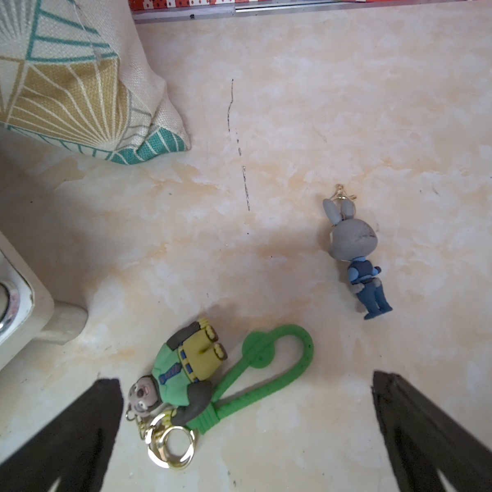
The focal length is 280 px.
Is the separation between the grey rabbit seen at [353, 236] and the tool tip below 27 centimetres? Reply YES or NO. YES
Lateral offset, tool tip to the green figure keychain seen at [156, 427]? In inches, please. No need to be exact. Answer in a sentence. Compared with the fingertips, the green figure keychain seen at [156, 427] sits off to the side by 2 inches to the left.
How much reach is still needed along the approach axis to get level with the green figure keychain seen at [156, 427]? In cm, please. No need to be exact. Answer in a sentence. The along-axis distance from the fingertips to the green figure keychain seen at [156, 427] works out to 4 centimetres.
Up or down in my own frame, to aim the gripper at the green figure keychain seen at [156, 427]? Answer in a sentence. In the gripper frame, pointing straight at the green figure keychain seen at [156, 427] requires the gripper to move down.
